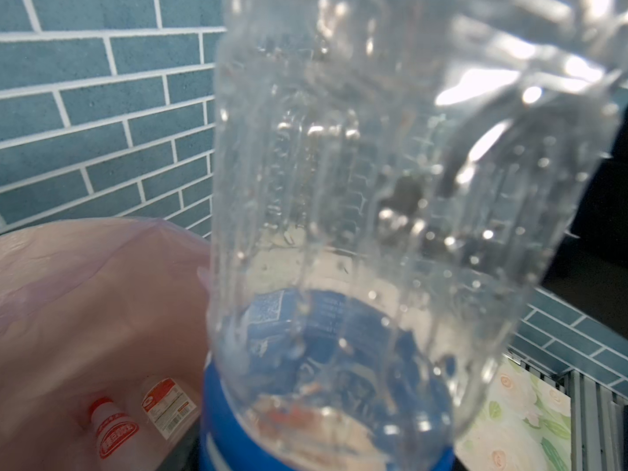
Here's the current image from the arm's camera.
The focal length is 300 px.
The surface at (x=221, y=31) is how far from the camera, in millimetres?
That's 436 millimetres.

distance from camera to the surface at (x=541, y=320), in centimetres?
63.3 centimetres, roughly.

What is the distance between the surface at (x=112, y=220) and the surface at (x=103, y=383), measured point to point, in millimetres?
I'd say 252 millimetres.

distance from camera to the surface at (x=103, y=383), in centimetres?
39.6 centimetres or so.

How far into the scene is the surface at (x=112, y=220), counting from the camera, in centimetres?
It's roughly 28.6 centimetres from the lens.

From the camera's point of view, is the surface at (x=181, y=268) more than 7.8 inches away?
Yep.

